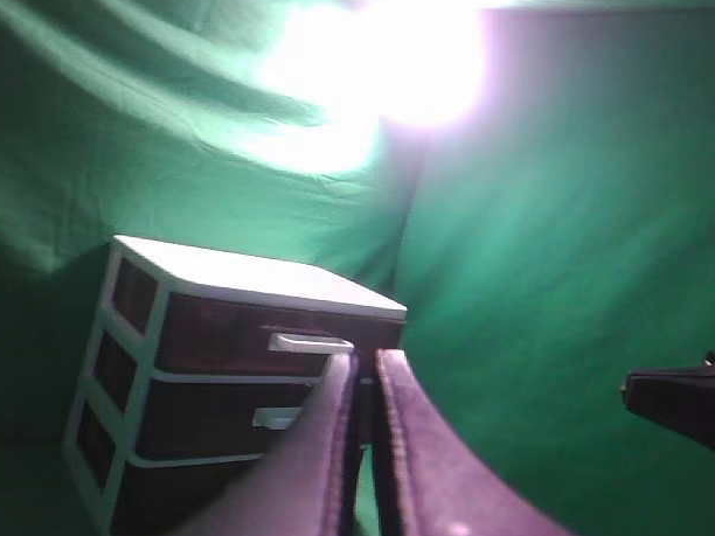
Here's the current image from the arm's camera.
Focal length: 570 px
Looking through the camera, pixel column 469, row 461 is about 87 mm away.
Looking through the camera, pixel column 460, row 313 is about 954 mm away.
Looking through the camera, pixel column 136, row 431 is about 606 mm away.
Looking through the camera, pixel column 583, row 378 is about 796 mm away.
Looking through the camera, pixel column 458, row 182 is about 975 mm away.
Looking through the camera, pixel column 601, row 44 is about 802 mm away.
